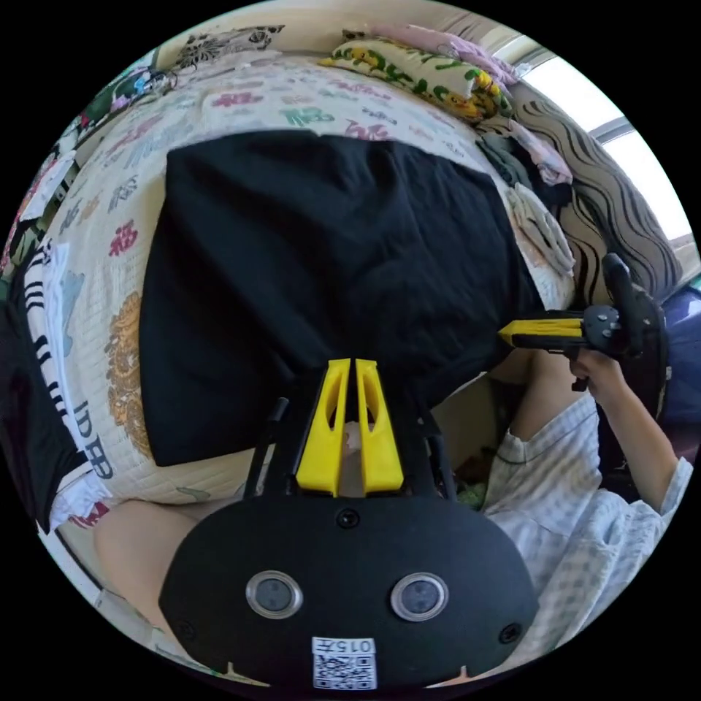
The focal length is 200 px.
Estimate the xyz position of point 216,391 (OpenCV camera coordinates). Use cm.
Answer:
(-11.1, 2.8, 14.5)

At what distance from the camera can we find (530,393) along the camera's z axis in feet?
0.986

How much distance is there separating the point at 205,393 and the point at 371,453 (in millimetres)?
145

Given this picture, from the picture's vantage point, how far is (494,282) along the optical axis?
26.6 centimetres

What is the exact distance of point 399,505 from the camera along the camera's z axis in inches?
1.87

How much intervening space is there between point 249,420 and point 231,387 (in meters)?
0.031

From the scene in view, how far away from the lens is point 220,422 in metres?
0.145

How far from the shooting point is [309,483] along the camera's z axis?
0.060 m

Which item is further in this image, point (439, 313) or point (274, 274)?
point (439, 313)

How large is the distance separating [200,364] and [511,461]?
42.4cm

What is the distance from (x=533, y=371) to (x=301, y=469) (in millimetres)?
460

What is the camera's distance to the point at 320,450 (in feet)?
0.232

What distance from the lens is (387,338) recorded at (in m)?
0.200

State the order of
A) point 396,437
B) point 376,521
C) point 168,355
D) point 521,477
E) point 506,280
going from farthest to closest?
point 506,280, point 521,477, point 168,355, point 396,437, point 376,521

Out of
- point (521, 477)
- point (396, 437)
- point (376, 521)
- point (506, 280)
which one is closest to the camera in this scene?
point (376, 521)

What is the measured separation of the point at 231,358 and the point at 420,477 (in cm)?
15.6

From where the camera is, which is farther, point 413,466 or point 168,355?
point 168,355

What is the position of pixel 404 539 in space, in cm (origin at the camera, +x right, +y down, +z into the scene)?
(1.3, 4.7, 3.9)

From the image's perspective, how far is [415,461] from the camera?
0.066 metres

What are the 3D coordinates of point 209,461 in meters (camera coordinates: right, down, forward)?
(-0.127, 0.093, 0.143)

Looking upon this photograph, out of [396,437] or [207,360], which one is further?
[207,360]

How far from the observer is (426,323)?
21.7 cm

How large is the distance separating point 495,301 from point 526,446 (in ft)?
0.780
